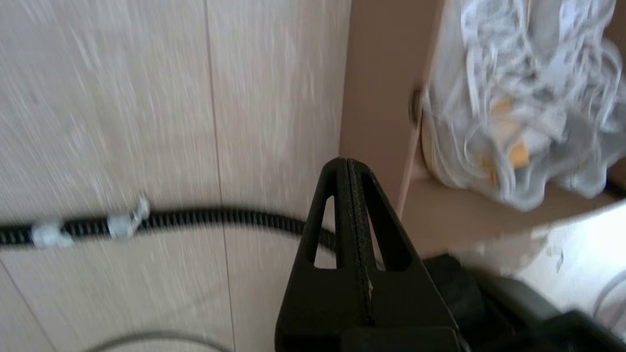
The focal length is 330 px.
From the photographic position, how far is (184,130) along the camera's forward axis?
291 millimetres

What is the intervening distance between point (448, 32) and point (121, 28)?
247 mm

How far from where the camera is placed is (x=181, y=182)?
0.312m

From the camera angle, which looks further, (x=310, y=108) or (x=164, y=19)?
(x=310, y=108)

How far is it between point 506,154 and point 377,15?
0.518ft

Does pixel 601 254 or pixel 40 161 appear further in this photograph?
pixel 601 254

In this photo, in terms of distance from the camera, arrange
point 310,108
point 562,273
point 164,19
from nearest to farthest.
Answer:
point 164,19, point 310,108, point 562,273

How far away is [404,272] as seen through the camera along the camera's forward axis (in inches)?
3.14

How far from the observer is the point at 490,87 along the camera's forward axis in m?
0.274

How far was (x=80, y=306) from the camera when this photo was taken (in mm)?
338

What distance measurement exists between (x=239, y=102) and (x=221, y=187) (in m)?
0.088

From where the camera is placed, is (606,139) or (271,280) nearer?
(606,139)

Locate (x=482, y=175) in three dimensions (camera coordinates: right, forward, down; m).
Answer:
(0.163, 0.318, 0.000)

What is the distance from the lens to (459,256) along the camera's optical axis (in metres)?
0.526

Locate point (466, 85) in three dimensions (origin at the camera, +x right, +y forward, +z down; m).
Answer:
(0.131, 0.281, -0.077)

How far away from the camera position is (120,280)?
0.339m

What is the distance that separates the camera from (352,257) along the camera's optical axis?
8.3 cm

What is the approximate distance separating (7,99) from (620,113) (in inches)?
20.08

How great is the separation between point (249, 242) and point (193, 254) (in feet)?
0.199

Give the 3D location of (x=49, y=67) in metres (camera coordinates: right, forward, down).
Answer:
(-0.186, 0.238, -0.077)

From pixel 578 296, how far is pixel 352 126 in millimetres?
862

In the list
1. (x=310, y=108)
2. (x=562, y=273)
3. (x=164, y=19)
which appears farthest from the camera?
(x=562, y=273)

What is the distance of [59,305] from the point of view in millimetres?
329
